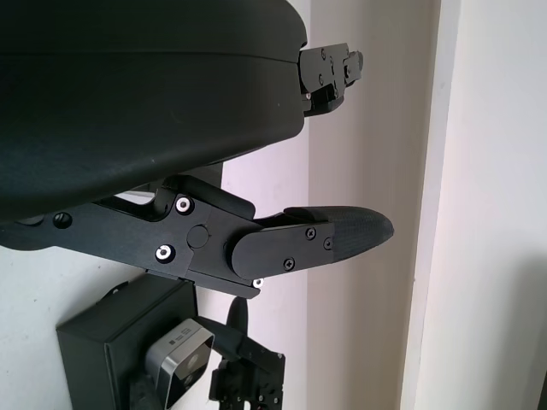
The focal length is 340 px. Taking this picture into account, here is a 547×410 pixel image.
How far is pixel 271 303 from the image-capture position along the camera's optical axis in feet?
1.508

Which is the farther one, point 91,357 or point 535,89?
point 535,89

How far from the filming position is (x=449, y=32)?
54.3 centimetres

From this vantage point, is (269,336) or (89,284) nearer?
(89,284)

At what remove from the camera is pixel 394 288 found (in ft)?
2.197

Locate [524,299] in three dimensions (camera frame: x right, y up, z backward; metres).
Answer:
(0.448, -0.173, -0.590)

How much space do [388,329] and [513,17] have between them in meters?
0.596

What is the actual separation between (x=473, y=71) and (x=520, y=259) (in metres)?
0.335

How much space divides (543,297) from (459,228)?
0.586 ft

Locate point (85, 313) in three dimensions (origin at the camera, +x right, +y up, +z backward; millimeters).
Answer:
(-114, -68, -202)

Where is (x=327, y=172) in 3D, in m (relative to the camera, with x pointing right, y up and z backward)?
(0.112, 0.059, -0.682)

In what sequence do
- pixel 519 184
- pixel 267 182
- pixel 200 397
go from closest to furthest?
pixel 200 397
pixel 267 182
pixel 519 184

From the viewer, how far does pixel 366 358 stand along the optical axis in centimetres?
71.9

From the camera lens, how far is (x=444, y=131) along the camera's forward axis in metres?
0.567

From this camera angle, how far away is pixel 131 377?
19.5cm

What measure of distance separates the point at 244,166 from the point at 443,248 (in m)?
0.446

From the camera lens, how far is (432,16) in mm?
565

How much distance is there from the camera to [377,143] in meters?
0.635

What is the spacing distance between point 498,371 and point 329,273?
0.360 metres

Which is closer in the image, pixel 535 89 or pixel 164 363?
pixel 164 363

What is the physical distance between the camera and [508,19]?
53.0 cm

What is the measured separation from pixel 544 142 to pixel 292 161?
0.412 meters

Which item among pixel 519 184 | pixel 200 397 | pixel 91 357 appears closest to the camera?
pixel 91 357
